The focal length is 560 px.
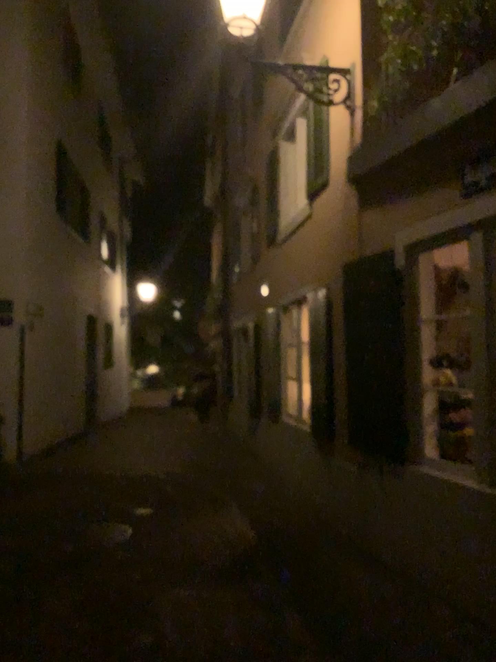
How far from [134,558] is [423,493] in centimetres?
238

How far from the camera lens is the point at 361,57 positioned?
4586mm

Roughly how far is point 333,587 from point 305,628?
59 centimetres

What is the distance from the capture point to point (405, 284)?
3.96 m

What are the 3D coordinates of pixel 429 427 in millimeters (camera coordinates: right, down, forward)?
(1274, 720, 3934)

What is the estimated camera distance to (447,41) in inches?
126

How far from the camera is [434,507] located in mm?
3574

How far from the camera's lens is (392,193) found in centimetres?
409

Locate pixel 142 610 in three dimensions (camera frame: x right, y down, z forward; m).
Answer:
(-0.67, 1.82, 3.57)

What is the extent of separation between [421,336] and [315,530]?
209 cm

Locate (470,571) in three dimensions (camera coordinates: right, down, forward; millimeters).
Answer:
(1292, 1433, 3252)

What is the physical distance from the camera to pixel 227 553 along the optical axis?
15.1ft

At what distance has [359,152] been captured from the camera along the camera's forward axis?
14.4 ft

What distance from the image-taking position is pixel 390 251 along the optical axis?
13.6 feet

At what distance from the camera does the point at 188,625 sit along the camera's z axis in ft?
11.0

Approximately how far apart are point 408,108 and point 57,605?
4.05 meters
